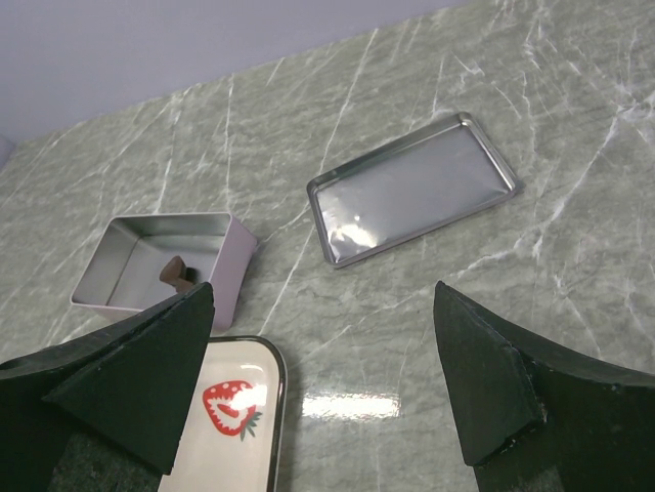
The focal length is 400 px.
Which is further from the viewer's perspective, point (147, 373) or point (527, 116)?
point (527, 116)

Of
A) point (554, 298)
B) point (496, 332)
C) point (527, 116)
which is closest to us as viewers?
point (496, 332)

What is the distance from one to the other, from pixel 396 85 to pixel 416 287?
0.274 m

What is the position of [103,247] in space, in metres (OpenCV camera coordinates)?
(-0.279, 0.005, 0.480)

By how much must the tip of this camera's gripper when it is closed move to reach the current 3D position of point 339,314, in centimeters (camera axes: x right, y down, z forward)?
(0.9, 4.7, 22.3)

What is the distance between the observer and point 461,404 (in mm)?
114

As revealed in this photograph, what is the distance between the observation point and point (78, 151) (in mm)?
718

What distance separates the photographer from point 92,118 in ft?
2.516

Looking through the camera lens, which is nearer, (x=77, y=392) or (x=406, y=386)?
(x=77, y=392)

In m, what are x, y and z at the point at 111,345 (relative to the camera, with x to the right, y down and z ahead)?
(-0.049, 0.022, 0.087)

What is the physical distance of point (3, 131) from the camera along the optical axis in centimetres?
82.5

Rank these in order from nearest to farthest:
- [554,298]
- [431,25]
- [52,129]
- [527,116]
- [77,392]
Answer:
[77,392], [554,298], [527,116], [431,25], [52,129]

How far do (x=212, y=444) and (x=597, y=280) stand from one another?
0.345 m

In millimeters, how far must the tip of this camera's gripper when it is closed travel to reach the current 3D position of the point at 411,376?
205

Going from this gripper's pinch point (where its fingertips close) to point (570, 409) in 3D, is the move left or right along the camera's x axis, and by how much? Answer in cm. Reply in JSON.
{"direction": "right", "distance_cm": 4.1}

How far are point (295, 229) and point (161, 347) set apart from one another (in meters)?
0.339

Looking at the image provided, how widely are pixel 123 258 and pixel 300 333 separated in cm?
27.7

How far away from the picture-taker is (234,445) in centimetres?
34.1

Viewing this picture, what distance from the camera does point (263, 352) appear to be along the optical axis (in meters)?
0.361

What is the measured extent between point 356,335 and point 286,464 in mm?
118

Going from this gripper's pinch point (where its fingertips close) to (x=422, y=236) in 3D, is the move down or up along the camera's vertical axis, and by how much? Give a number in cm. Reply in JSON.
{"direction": "up", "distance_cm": 2.5}

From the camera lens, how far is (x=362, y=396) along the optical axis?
32.8cm

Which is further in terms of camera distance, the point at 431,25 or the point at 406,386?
the point at 431,25

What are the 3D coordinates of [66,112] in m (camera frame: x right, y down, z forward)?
(-0.520, -0.253, 0.767)

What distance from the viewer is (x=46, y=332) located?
507 millimetres

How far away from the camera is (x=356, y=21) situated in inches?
22.55

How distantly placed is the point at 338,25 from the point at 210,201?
1.038 feet
